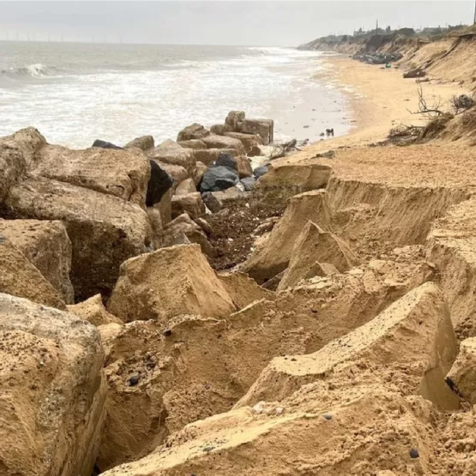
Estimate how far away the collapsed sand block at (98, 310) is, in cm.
403.1
